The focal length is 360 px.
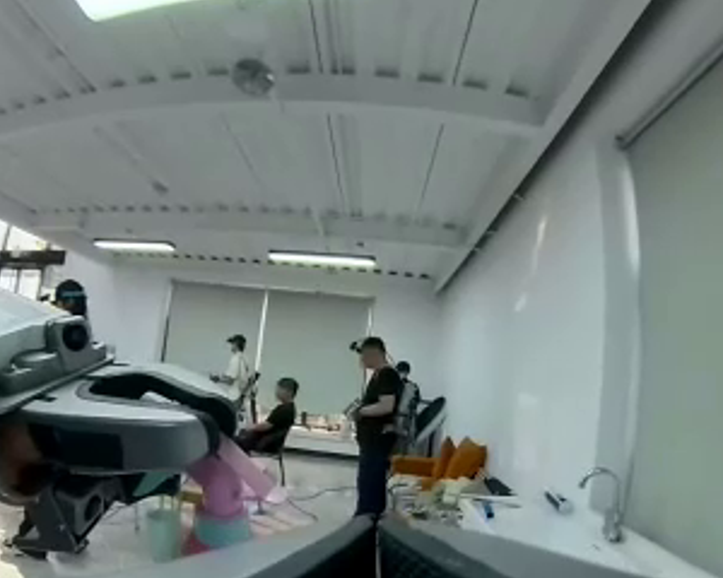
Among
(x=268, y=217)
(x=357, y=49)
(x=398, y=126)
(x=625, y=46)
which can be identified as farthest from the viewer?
(x=268, y=217)

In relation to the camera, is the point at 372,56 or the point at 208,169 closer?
the point at 372,56

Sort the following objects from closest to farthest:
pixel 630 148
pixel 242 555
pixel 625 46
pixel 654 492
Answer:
pixel 242 555 → pixel 654 492 → pixel 625 46 → pixel 630 148

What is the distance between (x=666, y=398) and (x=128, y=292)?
18.445 feet

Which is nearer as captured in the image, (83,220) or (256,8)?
(256,8)

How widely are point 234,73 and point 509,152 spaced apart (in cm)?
170.2

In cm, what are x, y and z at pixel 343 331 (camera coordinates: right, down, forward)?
(-23.0, 52.5, 450.8)

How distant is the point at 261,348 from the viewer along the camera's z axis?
14.651 ft

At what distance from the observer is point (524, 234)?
2.33 m

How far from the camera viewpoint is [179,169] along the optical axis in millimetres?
2891

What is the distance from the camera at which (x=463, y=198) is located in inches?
115.57

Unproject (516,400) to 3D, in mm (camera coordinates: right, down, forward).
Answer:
(966, 686, 2056)

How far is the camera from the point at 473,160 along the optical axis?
2.39 metres

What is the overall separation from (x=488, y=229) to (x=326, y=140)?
1.64 meters

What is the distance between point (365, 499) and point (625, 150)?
278.4 cm

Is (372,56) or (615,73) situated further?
(372,56)

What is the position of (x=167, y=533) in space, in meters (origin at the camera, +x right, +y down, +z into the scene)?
(-1.104, 1.319, 1.619)

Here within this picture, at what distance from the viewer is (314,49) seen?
5.498 ft

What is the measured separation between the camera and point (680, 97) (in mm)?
1076

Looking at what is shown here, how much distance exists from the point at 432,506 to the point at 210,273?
3.94 metres

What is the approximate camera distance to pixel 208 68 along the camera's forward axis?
180.0 centimetres

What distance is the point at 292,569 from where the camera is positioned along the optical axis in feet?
0.24

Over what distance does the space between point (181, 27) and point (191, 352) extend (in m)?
3.81
